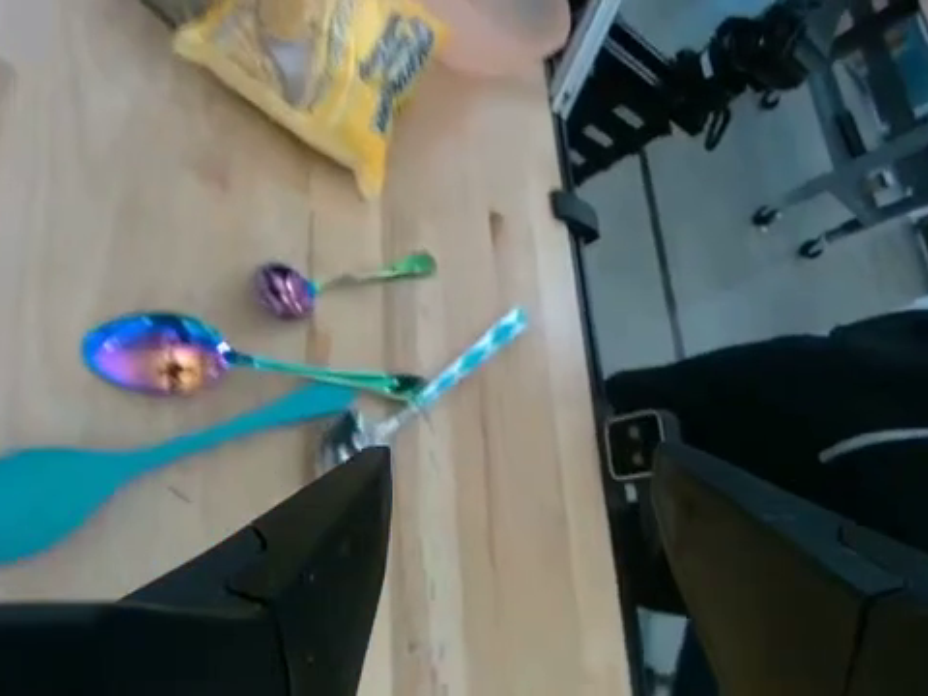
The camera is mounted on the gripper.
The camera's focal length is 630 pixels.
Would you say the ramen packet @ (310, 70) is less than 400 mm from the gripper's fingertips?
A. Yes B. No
A
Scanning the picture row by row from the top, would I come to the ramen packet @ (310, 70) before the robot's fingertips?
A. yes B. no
A
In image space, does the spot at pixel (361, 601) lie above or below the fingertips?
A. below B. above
A
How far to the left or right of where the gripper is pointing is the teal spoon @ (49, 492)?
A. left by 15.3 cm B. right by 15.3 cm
A
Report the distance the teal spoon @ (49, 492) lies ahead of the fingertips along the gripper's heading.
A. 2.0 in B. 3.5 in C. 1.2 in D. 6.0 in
B
